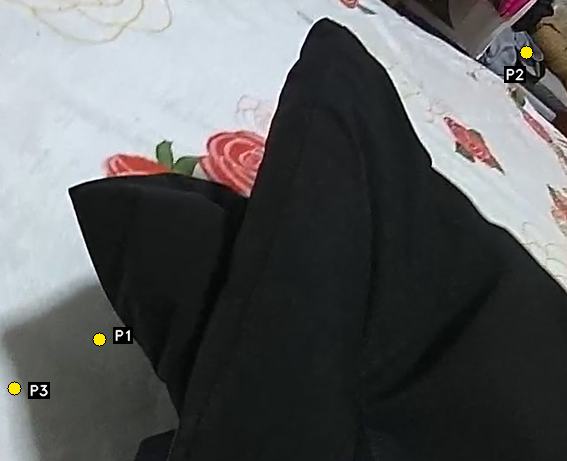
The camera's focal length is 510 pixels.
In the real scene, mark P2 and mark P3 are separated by 158 centimetres, point to point.
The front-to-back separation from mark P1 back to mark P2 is 116 centimetres.
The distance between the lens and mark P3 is 16 centimetres.
